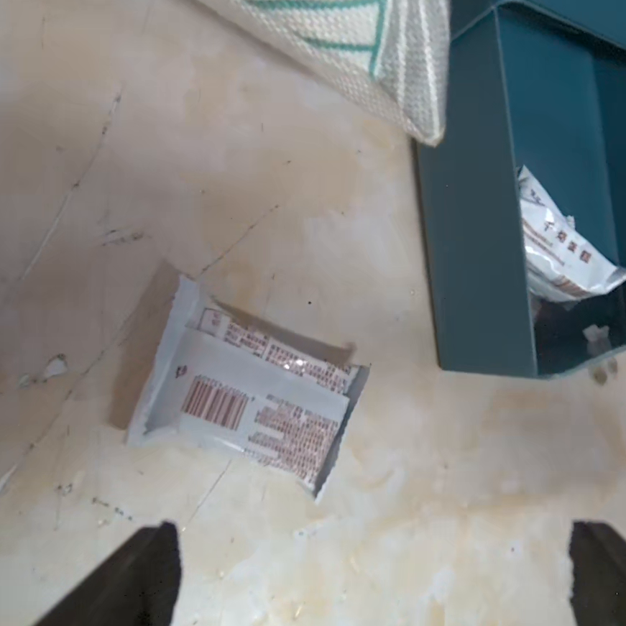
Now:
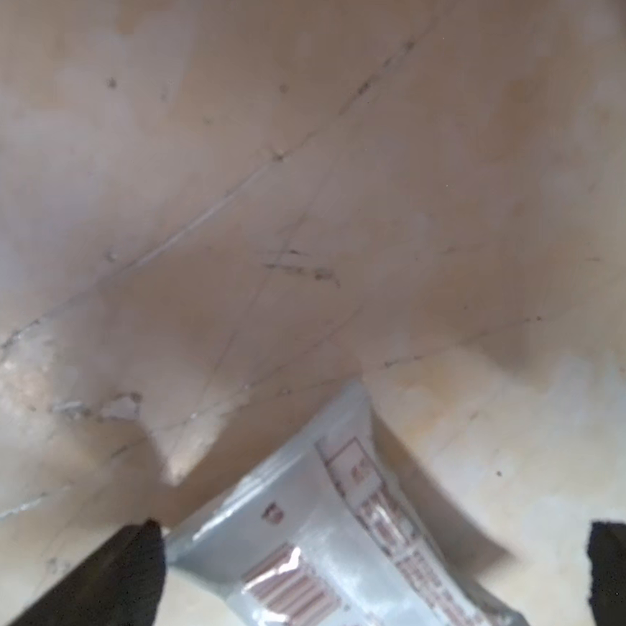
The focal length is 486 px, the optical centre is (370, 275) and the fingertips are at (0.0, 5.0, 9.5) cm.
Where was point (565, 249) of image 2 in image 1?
[268, 164]
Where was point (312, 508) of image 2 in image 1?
[200, 353]
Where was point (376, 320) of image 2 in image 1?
[183, 247]
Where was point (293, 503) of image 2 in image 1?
[188, 358]
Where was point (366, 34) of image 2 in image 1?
[91, 104]
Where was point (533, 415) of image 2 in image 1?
[308, 260]
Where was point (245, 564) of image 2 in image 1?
[179, 403]
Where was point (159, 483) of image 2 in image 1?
[104, 403]
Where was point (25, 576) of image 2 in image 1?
[45, 505]
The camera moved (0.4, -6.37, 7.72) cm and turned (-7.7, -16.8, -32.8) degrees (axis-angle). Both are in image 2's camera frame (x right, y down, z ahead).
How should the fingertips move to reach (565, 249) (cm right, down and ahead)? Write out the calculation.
Match in image 1: (268, 164)
Lens distortion: small
With the camera's turn undone = (268, 164) rotated by (7.7, 16.8, 32.8) degrees = (502, 96)
Parallax in y = 96 − 249 = -153 px
Pixels from centre = 96 − 275 = -179 px
Depth = (focal length × move down − pixels from centre × move ahead) / parallax = (486 × (-6.37) − (-179) × 7.72) / (-153) = (-3095.82 − (-1381.88)) / (-153) = -1713.94 / (-153) = 11.2 cm
Right of the camera = (x − centre x) × depth / focal length = (565 − 370) × 11.2 / 486 = 4.5 cm
Down from the camera = (y − centre y) × depth / focal length = (249 − 275) × 11.2 / 486 = -0.6 cm
Offset = (right, down, depth) − fingertips = (4.5, -0.6, 11.2) − (0.0, 5.0, 9.5) = (4.5, -5.6, 1.7) cm
Is that point where the fingertips would close? no
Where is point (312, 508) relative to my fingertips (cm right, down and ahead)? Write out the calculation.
Match in image 1: (200, 353)
Lens distortion: small
With the camera's turn undone = (200, 353) rotated by (7.7, 16.8, 32.8) degrees = (346, 228)
Parallax in y = 228 − 508 = -280 px
Pixels from centre = 228 − 275 = -47 px
Depth = (focal length × move down − pixels from centre × move ahead) / parallax = (486 × (-6.37) − (-47) × 7.72) / (-280) = (-3095.82 − (-362.84)) / (-280) = -2732.98 / (-280) = 9.8 cm
Right of the camera ≈ -1.2 cm
Down from the camera ≈ 4.4 cm
Offset = (right, down, depth) − fingertips = (-1.2, 4.4, 9.8) − (0.0, 5.0, 9.5) = (-1.2, -0.6, 0.3) cm
Is that point where the fingertips would close? maybe
